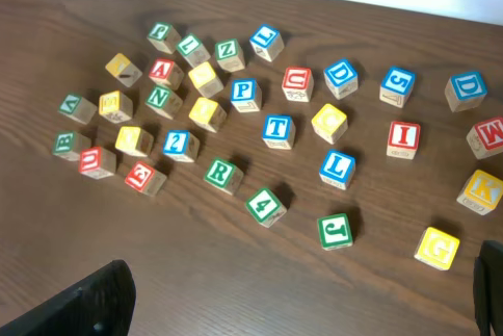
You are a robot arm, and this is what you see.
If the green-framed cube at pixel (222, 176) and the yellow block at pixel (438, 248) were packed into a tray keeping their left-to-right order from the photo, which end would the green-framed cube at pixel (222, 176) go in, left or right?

Left

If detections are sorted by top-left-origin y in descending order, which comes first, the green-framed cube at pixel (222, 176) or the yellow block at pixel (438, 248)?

The yellow block

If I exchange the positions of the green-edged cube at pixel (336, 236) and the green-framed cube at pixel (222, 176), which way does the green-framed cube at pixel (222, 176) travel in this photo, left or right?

Right

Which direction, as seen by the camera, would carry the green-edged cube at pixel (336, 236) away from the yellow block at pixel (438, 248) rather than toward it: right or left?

Left

